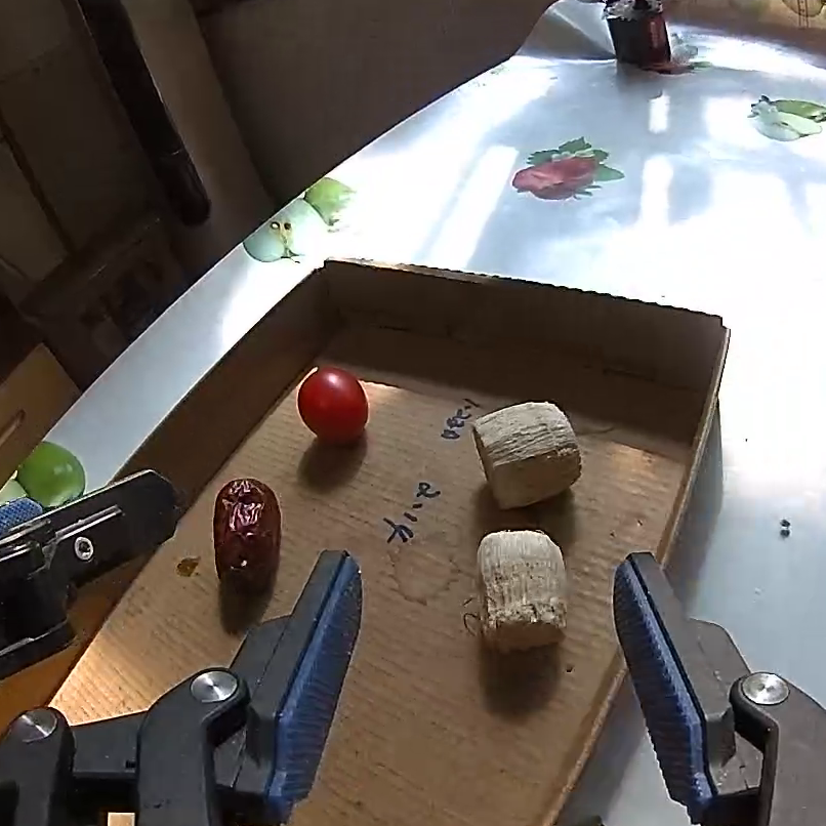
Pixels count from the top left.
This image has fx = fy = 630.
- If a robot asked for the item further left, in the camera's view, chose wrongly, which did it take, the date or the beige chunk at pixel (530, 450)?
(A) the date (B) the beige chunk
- B
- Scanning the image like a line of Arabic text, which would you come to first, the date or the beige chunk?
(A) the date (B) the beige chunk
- B
